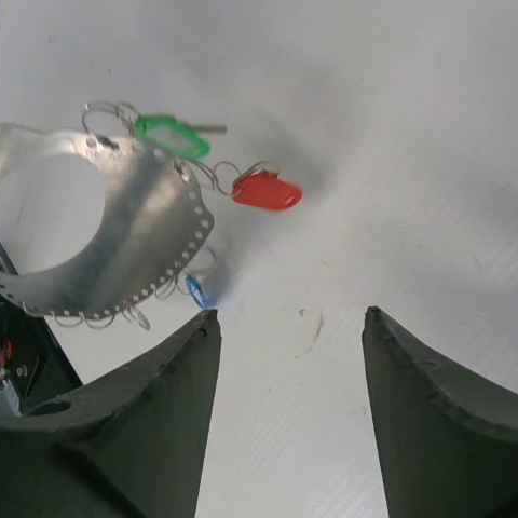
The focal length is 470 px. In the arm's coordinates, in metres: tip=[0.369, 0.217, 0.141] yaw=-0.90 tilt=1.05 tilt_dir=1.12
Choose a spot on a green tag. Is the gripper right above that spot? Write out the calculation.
Green tag: pixel (159, 130)
Where the gripper would land: (435, 299)
Gap right in the picture ≈ -0.080 m
Gap up in the picture ≈ 0.078 m
Picture right, in the arm's axes = (cos(yaw), sin(yaw)) = (cos(-0.90), sin(-0.90)) = (0.622, -0.783)
Picture up, in the arm's axes = (-sin(yaw), cos(yaw)) = (0.783, 0.622)
Move = gap right × picture right + gap up × picture up = -0.080 × (0.622, -0.783) + 0.078 × (0.783, 0.622) = (0.011, 0.111) m
New position = tip + move = (0.369, 0.217) + (0.011, 0.111) = (0.380, 0.328) m
Length of the move = √(0.011² + 0.111²) = 0.112 m
Lined up (within 0.02 m)? 0.112 ≥ 0.02, so no
